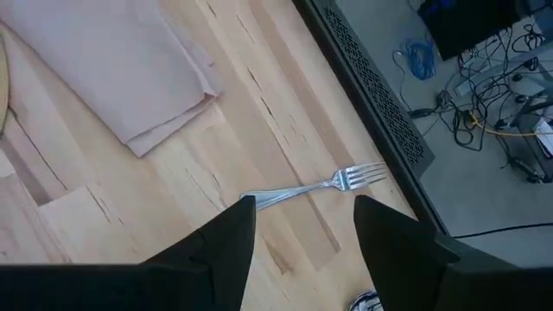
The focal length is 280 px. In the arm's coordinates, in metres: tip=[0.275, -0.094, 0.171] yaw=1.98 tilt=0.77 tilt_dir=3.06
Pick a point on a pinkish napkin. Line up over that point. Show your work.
Pinkish napkin: at (127, 60)
Going straight down, the gripper lands at: (209, 227)
Offset right in the picture ~ -0.093 m
Offset up in the picture ~ 0.155 m
Picture right, in the arm's axes = (cos(yaw), sin(yaw)) = (cos(1.98), sin(1.98)) = (-0.398, 0.917)
Picture up, in the arm's axes = (-sin(yaw), cos(yaw)) = (-0.917, -0.398)
Move = offset right * picture right + offset up * picture up = -0.093 * (-0.398, 0.917) + 0.155 * (-0.917, -0.398) = (-0.105, -0.147) m
Target = tip + move = (0.275, -0.094) + (-0.105, -0.147) = (0.170, -0.241) m
Distance to move = sqrt((-0.105)**2 + (-0.147)**2) = 0.181 m
Lined up already (within 0.02 m)? 0.181 >= 0.02, so no
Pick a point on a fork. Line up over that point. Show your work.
Fork: at (354, 177)
Going straight down, the gripper lands at: (209, 227)
Offset right in the picture ~ 0.182 m
Offset up in the picture ~ 0.068 m
Picture right, in the arm's axes = (cos(yaw), sin(yaw)) = (cos(1.98), sin(1.98)) = (-0.398, 0.917)
Picture up, in the arm's axes = (-sin(yaw), cos(yaw)) = (-0.917, -0.398)
Move = offset right * picture right + offset up * picture up = 0.182 * (-0.398, 0.917) + 0.068 * (-0.917, -0.398) = (-0.135, 0.140) m
Target = tip + move = (0.275, -0.094) + (-0.135, 0.140) = (0.140, 0.046) m
Distance to move = sqrt((-0.135)**2 + 0.140**2) = 0.194 m
Lined up already (within 0.02 m)? 0.194 >= 0.02, so no
